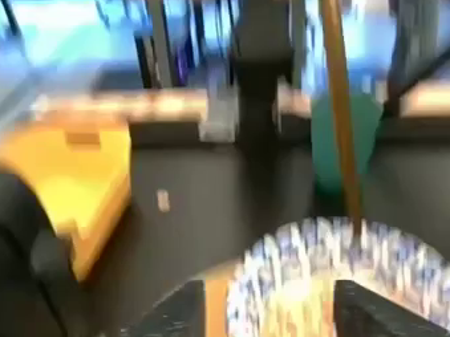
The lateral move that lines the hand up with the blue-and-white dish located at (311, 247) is 6 centimeters to the right.
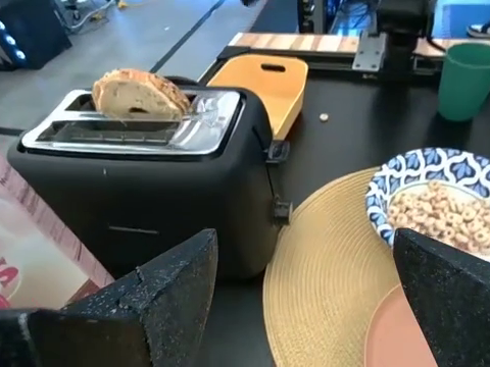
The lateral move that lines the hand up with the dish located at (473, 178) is 24 centimeters to the right.
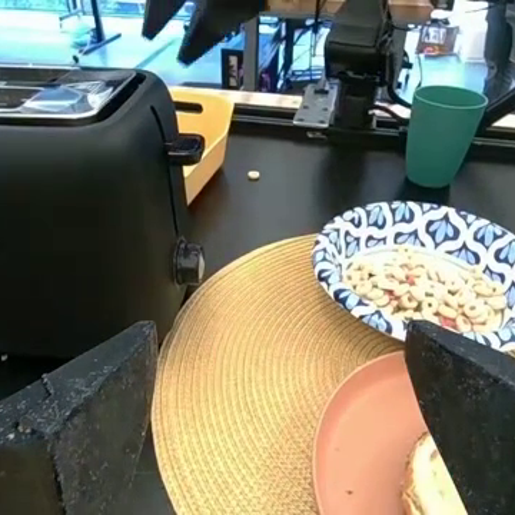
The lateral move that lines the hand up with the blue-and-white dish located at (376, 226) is 12 centimeters to the right.
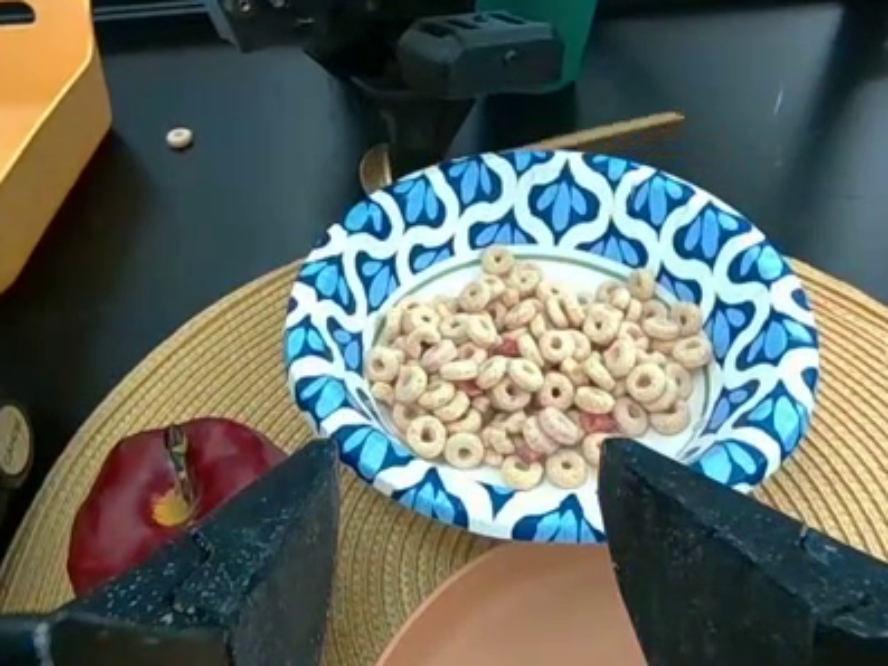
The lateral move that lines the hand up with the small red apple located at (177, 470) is 7 centimeters to the left.
